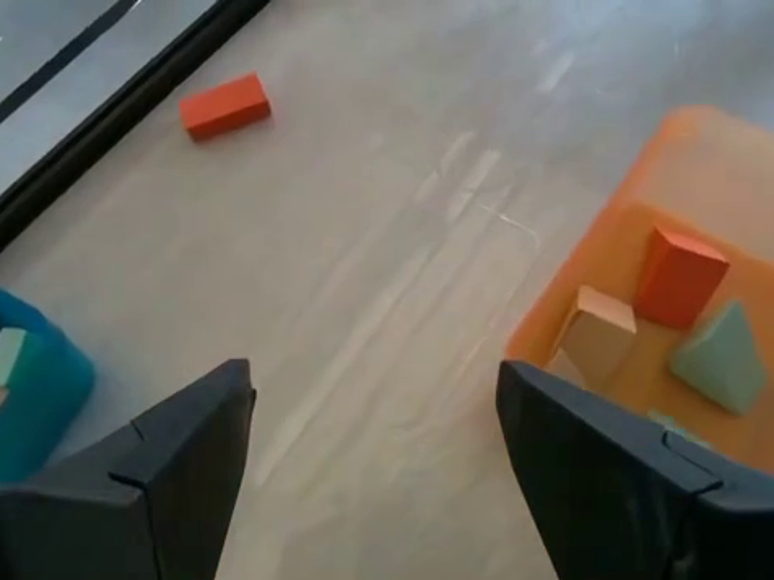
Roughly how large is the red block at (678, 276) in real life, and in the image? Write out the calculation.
Real size ≈ 4.8 cm
Endpoints: (659, 324), (694, 240)
Apparent size = √((694 − 659)² + (324 − 240)²) = 91 px
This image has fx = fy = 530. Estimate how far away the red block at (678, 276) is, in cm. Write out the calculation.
Depth = focal length × real size ÷ apparent size = 530 × 4.8 ÷ 91 = 28.0 cm
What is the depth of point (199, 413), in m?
0.08
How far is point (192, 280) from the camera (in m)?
0.33
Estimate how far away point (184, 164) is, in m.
0.37
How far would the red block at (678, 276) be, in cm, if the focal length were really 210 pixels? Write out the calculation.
Depth = focal length × real size ÷ apparent size = 210 × 4.8 ÷ 91 = 11.1 cm
